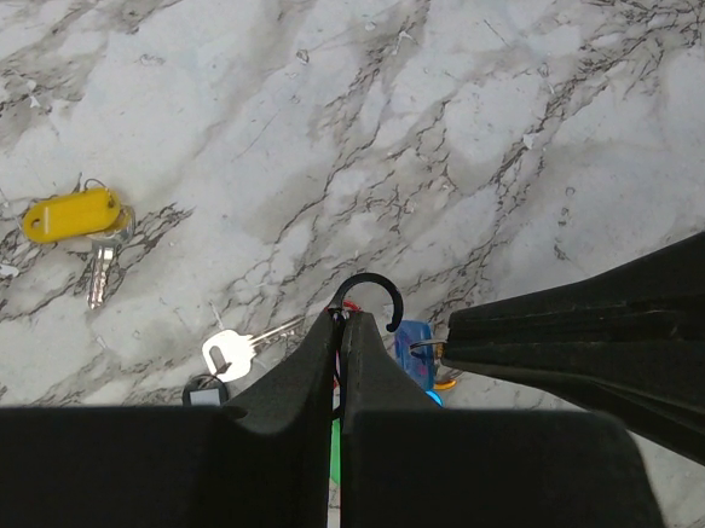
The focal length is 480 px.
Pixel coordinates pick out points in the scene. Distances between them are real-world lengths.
The distance of the point at <422, 104> from the point at <260, 294> is about 14 centimeters.
The segment joining the point at <535, 157> and the point at <351, 146> has a length of 10 centimeters.
In this image, the depth of the point at <194, 286> is roughly 24 centimeters.
Measured point to point, the point at <512, 201> and the point at <194, 286> are 18 centimeters apart.
The depth at the point at <535, 157> is 26 centimeters.
